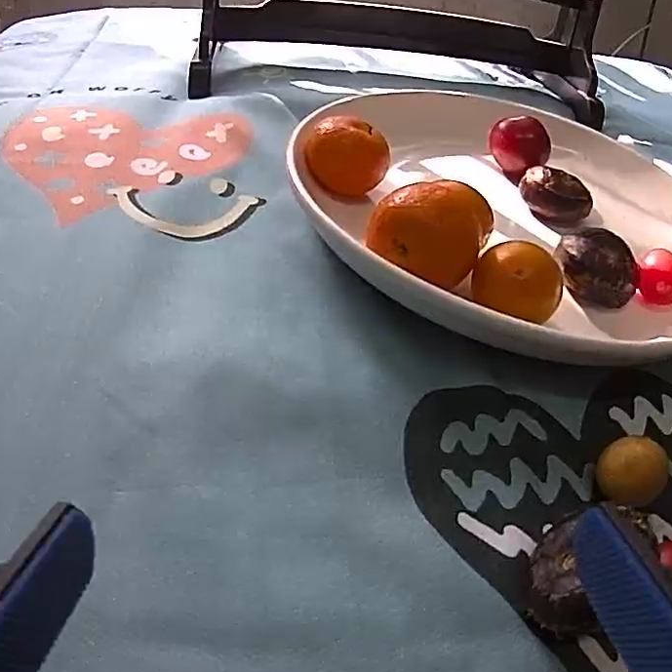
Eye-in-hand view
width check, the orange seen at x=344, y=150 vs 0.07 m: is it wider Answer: no
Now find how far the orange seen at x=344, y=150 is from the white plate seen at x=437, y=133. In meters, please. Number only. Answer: 0.116
